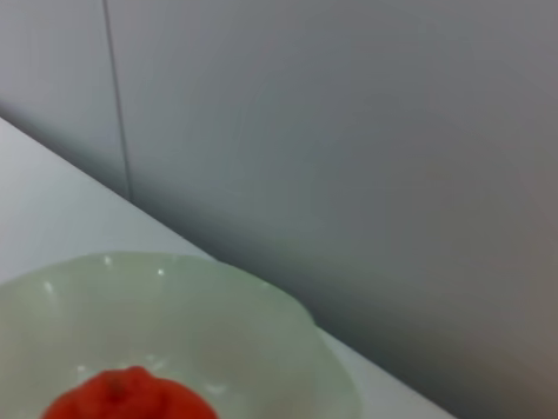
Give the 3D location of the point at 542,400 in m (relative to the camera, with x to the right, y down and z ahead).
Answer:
(0.141, 0.103, 0.380)

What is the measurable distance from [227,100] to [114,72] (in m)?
0.110

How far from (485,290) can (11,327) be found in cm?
24.9

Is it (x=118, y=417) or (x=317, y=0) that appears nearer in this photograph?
(x=118, y=417)

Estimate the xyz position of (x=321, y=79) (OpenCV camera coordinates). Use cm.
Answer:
(2.3, -6.8, 37.8)

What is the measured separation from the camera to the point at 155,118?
19.55 inches

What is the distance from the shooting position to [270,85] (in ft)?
1.332

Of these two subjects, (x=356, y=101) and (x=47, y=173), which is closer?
(x=356, y=101)

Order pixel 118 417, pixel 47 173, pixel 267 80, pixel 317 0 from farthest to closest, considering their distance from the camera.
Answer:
1. pixel 47 173
2. pixel 267 80
3. pixel 317 0
4. pixel 118 417

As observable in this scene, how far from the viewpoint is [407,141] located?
36.0cm

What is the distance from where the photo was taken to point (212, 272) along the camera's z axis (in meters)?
0.400

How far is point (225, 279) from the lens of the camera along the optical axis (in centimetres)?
39.7

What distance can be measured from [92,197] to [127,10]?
0.151m

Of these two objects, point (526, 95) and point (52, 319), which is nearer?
point (526, 95)

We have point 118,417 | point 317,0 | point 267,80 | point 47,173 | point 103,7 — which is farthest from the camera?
point 47,173

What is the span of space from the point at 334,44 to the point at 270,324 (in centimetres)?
15.0

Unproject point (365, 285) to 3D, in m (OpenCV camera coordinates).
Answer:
(0.053, 0.046, 0.431)

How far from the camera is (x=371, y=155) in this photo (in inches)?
14.99

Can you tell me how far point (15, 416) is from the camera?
373mm

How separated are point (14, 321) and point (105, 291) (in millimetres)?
49

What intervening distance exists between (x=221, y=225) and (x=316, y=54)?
17.1 cm

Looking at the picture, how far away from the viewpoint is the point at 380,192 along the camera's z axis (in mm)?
388

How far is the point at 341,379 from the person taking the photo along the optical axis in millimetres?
346
